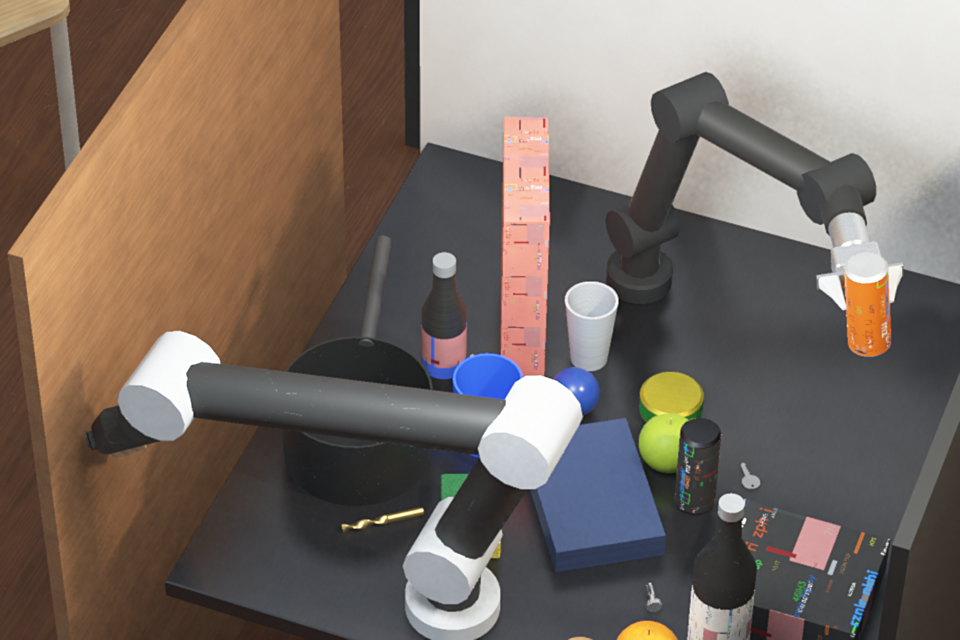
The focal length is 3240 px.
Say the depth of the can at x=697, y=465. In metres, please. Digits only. 4.14
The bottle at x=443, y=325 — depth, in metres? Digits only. 4.26
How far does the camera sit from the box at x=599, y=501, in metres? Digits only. 4.17
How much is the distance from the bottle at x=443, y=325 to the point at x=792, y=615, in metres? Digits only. 0.61
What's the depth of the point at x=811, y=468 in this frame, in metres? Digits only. 4.27
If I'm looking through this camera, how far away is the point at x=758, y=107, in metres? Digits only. 4.44
